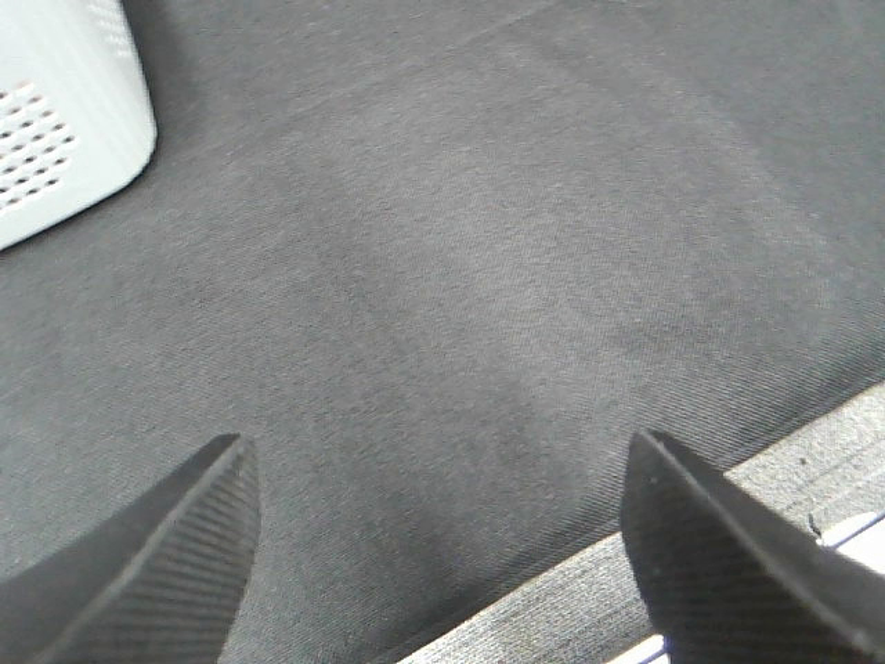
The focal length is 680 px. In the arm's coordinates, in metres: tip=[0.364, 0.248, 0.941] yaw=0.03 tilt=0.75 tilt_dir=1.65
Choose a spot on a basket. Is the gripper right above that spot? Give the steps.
Basket: at (62, 125)
Where the gripper would land: (448, 542)
Offset right in the picture: about -0.189 m
Offset up in the picture: about 0.190 m
Picture right, in the arm's axes = (cos(yaw), sin(yaw)) = (cos(0.03), sin(0.03)) = (1.000, 0.030)
Picture up, in the arm's axes = (-sin(yaw), cos(yaw)) = (-0.030, 1.000)
Move = offset right * picture right + offset up * picture up = -0.189 * (1.000, 0.030) + 0.190 * (-0.030, 1.000) = (-0.195, 0.184) m
New position = tip + move = (0.364, 0.248) + (-0.195, 0.184) = (0.169, 0.432) m
Distance to move = sqrt((-0.195)^2 + 0.184^2) = 0.268 m
Lined up (within 0.02 m)? 0.268 >= 0.02, so no
